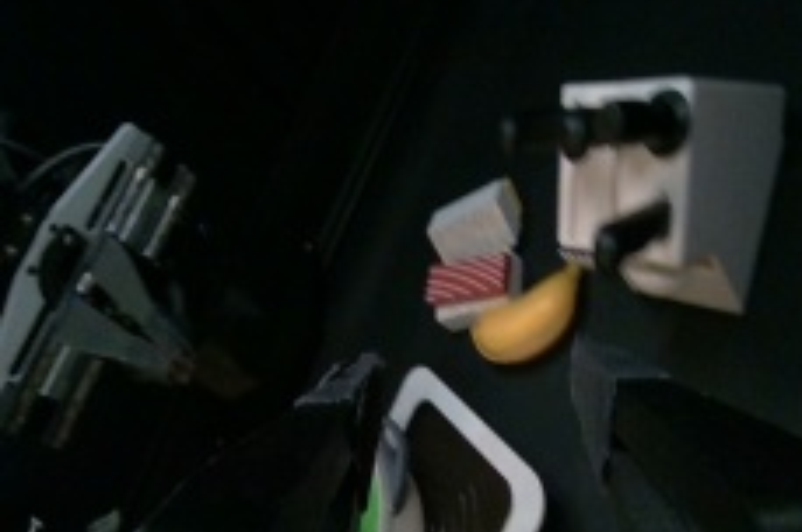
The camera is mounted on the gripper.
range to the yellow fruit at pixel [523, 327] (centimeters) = 40
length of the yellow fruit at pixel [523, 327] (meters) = 0.08
